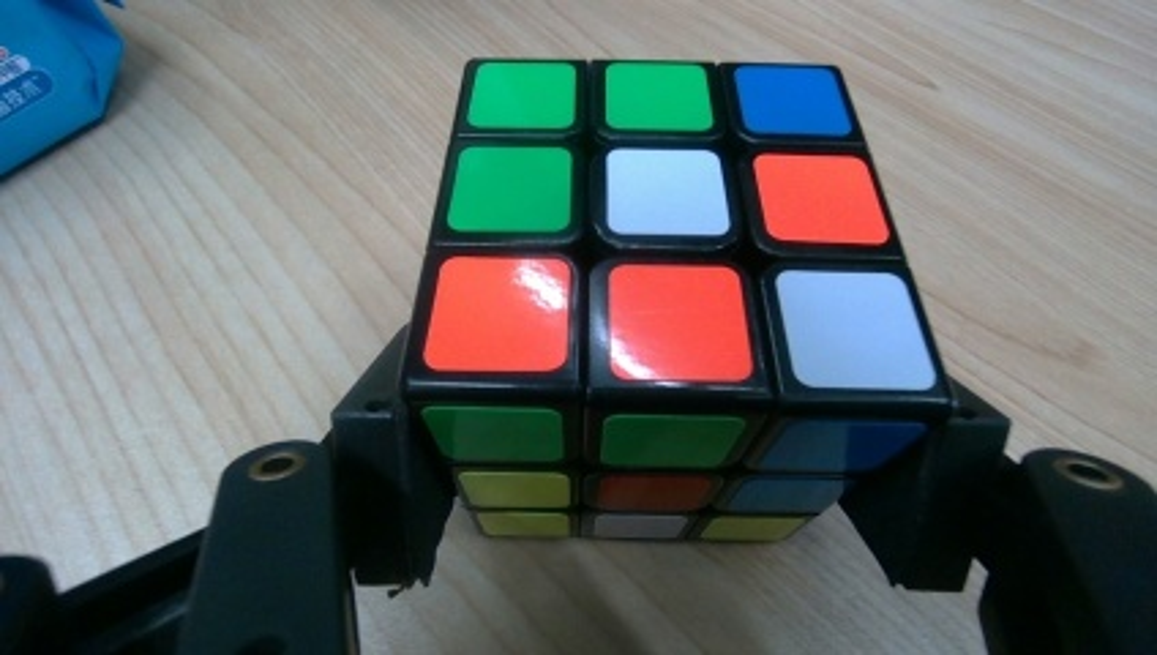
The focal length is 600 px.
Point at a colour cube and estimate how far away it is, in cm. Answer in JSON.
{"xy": [672, 361], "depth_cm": 5.4}
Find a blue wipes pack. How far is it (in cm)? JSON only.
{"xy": [61, 45], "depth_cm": 14.6}
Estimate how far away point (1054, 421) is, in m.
0.120
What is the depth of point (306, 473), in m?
0.059
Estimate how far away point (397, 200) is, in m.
0.148
